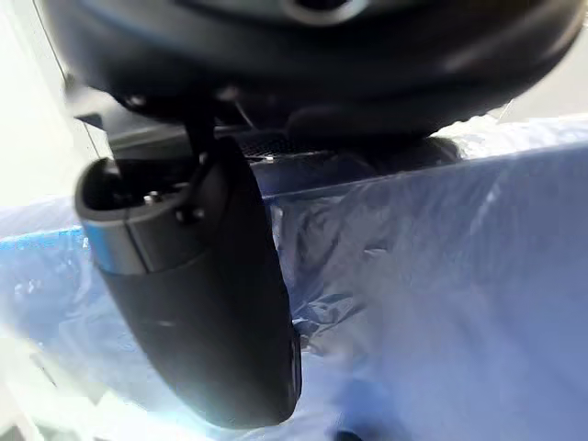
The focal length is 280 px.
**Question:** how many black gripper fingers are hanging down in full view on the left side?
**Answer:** there's one black finger hanging down there.

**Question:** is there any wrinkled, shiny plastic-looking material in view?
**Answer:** yes, there is

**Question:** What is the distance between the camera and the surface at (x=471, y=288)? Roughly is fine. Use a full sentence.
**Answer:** In camera coordinates, the surface at (x=471, y=288) has a depth of 12 cm.

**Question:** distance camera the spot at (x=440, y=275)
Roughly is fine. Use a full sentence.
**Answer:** In camera coordinates, the spot at (x=440, y=275) has a depth of 11 cm.

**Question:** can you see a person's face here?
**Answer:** no, no face in view

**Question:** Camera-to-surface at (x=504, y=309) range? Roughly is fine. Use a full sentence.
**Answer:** The z-distance from the camera to the surface at (x=504, y=309) is 12 cm.

